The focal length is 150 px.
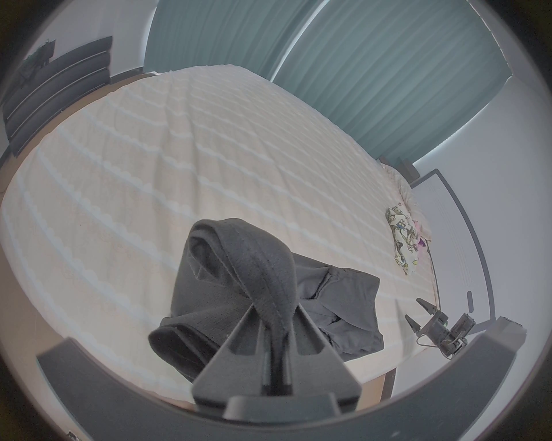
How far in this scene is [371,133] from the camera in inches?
49.03

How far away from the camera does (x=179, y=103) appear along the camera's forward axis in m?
0.298

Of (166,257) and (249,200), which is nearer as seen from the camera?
(166,257)

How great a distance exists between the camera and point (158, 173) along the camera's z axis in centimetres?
20.1

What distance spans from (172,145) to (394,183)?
1473 mm

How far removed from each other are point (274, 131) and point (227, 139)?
198mm

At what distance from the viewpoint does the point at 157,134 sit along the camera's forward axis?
0.228 metres

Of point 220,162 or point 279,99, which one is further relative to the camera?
point 279,99

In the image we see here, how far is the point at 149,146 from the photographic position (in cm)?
20.8

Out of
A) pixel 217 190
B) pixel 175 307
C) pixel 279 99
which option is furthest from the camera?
pixel 279 99

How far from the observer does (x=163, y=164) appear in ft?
0.695

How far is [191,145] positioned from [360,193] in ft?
1.999

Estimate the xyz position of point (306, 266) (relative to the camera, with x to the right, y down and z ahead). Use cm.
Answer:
(5.4, 7.9, 25.1)

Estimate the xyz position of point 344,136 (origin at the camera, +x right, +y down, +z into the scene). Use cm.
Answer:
(50.3, -61.9, 94.2)

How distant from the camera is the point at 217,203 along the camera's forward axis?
0.238m

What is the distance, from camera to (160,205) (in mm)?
186

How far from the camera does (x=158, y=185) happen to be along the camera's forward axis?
19.5 centimetres

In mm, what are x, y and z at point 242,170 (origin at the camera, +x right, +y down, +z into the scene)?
(-69, -104, 299)

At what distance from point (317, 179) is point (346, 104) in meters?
1.286

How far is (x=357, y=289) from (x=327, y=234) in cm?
14.4

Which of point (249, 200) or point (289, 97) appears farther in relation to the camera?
point (289, 97)

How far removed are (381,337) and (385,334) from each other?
0.285 feet

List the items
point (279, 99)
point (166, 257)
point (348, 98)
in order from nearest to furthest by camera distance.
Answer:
point (166, 257) < point (279, 99) < point (348, 98)
